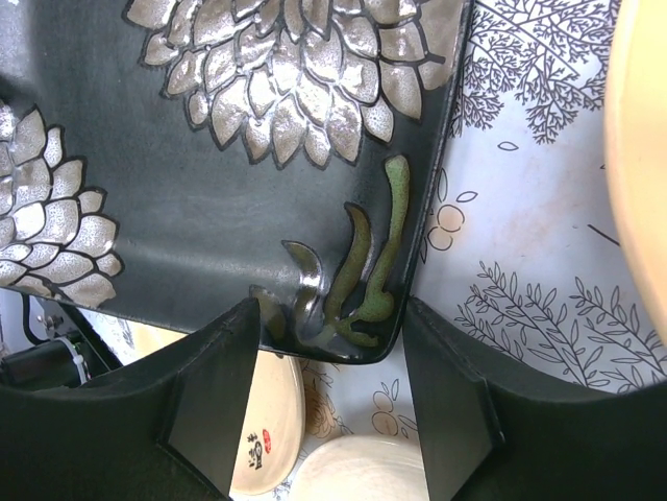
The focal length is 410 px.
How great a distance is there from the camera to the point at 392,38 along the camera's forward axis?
125 millimetres

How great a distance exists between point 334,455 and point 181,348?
104 millimetres

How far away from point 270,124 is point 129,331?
0.791 feet

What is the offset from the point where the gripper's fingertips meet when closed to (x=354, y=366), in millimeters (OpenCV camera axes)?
(10, 29, 26)

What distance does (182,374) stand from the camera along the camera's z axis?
0.262ft

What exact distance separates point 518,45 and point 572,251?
6.0 centimetres

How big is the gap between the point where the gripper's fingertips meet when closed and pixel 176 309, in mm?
62

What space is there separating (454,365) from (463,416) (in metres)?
0.011

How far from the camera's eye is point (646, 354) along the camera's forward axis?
109mm

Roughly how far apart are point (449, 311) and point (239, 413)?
0.252 ft

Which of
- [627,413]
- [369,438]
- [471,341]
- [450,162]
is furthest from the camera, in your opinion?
[369,438]

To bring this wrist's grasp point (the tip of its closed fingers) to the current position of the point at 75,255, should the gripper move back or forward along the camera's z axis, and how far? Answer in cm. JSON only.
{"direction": "forward", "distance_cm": 2.1}

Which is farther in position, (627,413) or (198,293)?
(198,293)

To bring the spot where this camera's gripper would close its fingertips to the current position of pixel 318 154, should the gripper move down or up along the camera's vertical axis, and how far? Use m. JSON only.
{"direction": "up", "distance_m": 0.053}

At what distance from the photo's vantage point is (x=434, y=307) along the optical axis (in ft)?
0.479

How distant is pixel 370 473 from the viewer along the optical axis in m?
0.173

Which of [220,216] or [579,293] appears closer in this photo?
[579,293]

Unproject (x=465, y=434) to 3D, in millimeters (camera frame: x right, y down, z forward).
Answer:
(25, 35, 79)

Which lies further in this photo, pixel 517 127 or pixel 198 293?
pixel 198 293

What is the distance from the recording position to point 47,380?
33.7cm

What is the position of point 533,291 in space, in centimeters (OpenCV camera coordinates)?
(6.1, 1.1, 12.4)

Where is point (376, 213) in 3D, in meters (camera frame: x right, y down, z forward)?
(0.014, -0.014, 0.136)

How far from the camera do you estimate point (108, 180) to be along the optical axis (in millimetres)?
166

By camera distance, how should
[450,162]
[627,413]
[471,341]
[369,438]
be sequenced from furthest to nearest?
1. [369,438]
2. [450,162]
3. [471,341]
4. [627,413]

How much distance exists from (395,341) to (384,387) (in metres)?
0.023

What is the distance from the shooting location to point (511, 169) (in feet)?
0.398

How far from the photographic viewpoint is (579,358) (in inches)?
4.68
